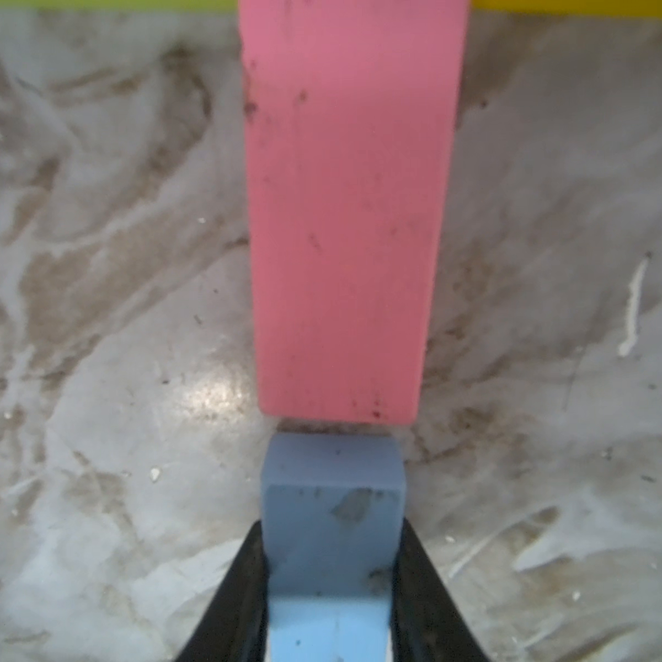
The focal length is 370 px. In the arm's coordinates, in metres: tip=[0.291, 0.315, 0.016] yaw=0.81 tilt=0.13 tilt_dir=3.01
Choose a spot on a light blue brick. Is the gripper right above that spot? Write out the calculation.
Light blue brick: pixel (332, 517)
Where the gripper would land: (334, 539)
Gap right in the picture ~ 0.001 m
Gap up in the picture ~ 0.022 m
Picture right, in the arm's axes = (cos(yaw), sin(yaw)) = (cos(0.81), sin(0.81)) = (0.689, 0.724)
Picture up, in the arm's axes = (-sin(yaw), cos(yaw)) = (-0.724, 0.689)
Move = gap right * picture right + gap up * picture up = 0.001 * (0.689, 0.724) + 0.022 * (-0.724, 0.689) = (-0.015, 0.016) m
Target = tip + move = (0.291, 0.315) + (-0.015, 0.016) = (0.276, 0.331) m
Length of the move = sqrt((-0.015)**2 + 0.016**2) = 0.022 m
Lined up (within 0.02 m)? 0.022 >= 0.02, so no
